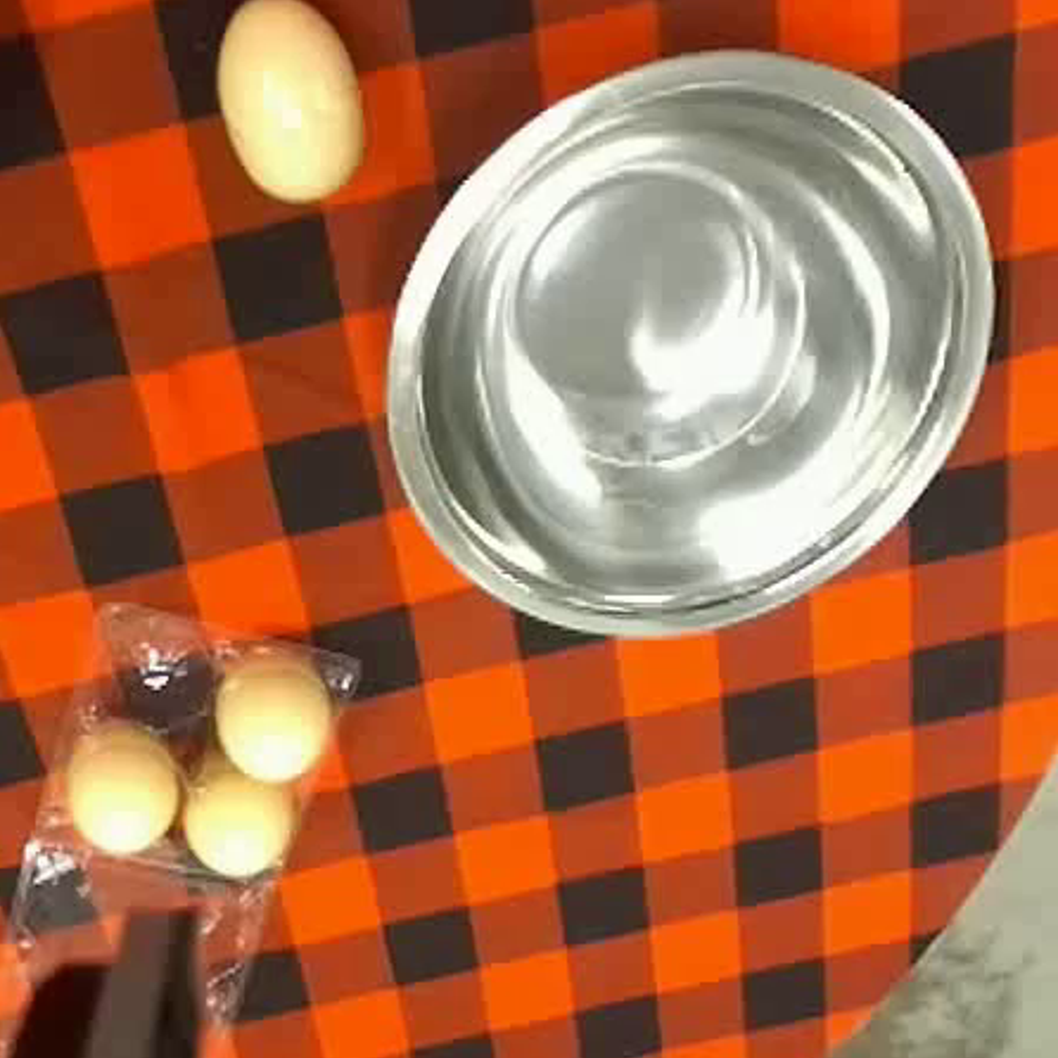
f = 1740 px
Teleop here, how wide is the silver metal bowl so I can set the jaws (centimetres)? A rough figure will do. Don't use digits.
twenty-one centimetres
To pick up the tan toy egg at (271, 705), how wide is it across (centimetres)? A rough figure will do. Don't use digits.
five centimetres
between the tan toy egg at (271, 705) and the pale beige toy egg at (281, 69) which is further from camera
the tan toy egg
Measure how far the pale beige toy egg at (281, 69) and the tan toy egg at (271, 705) are from each other. (in centimetres) A rough figure will do. Don't use digits.
twenty-three centimetres
